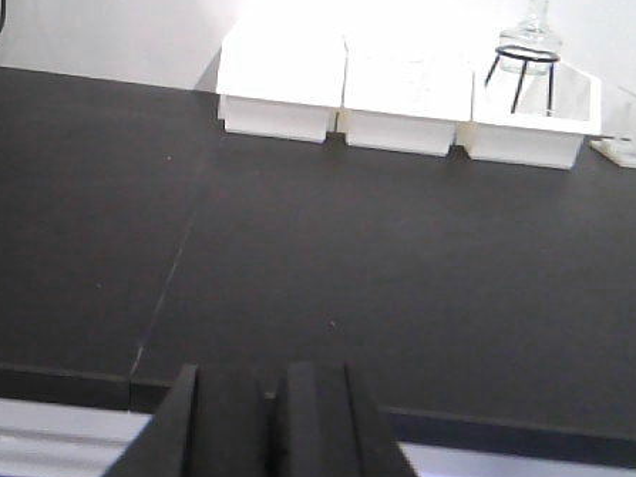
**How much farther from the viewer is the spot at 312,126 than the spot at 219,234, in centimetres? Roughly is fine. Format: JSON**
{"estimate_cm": 28}

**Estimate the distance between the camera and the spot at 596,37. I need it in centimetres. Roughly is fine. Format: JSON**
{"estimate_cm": 107}

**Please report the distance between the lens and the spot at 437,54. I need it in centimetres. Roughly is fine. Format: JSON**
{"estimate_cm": 98}

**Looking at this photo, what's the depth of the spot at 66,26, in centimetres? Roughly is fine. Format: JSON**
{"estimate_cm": 103}

